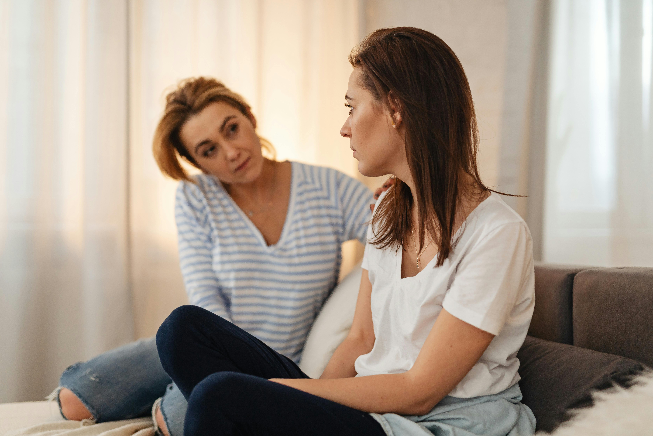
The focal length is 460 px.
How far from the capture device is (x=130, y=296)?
77.8 inches

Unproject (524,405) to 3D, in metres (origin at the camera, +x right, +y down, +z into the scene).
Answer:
(0.37, 0.35, 0.85)

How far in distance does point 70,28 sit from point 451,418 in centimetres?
201

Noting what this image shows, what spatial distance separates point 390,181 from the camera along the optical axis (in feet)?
3.70

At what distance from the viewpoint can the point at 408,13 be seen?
2035mm

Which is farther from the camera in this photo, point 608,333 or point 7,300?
point 7,300

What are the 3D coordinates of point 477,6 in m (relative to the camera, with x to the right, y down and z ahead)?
(0.61, -0.85, 1.84)

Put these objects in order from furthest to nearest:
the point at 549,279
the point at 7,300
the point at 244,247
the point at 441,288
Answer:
the point at 7,300 → the point at 244,247 → the point at 549,279 → the point at 441,288

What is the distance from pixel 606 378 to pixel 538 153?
100cm

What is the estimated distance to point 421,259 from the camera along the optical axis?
0.90m

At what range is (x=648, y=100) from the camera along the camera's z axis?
124 cm

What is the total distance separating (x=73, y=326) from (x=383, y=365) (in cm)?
156

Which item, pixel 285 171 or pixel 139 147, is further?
pixel 139 147

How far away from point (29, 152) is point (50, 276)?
508 mm

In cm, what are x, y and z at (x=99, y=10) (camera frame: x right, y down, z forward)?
(-94, -85, 189)

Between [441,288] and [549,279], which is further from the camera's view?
[549,279]

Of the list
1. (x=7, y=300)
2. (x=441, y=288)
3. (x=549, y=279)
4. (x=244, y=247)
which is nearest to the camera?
(x=441, y=288)

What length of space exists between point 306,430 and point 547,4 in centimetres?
159

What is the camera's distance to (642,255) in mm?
1252

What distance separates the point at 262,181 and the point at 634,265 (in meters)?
1.16

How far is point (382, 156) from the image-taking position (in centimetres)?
88

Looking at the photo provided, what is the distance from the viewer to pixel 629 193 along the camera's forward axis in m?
1.30

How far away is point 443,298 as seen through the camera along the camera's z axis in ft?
2.65
